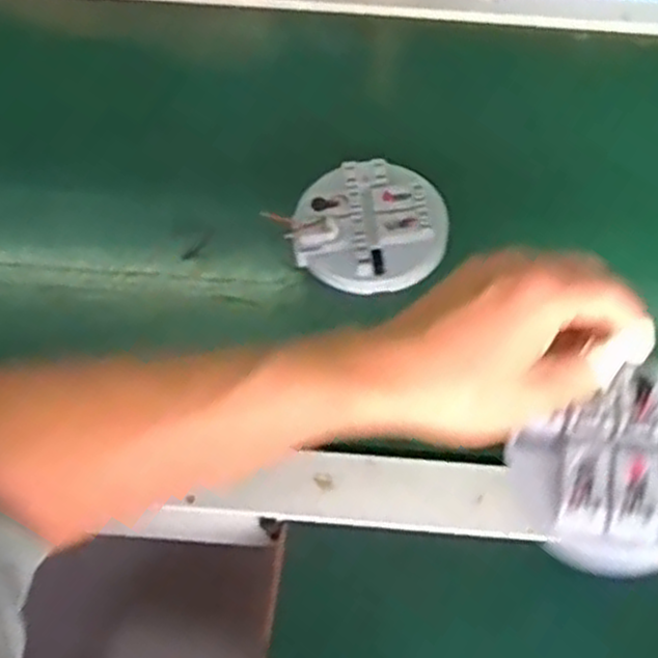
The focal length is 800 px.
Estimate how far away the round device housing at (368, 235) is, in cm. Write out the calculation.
Opposite edges: (288, 226), (450, 226)
Real size ~ 11.1 cm
Size in pixels = 450 - 288 = 162 px
Depth = focal length * real size / size in pixels = 800 * 11.1 / 162 = 54.8 cm
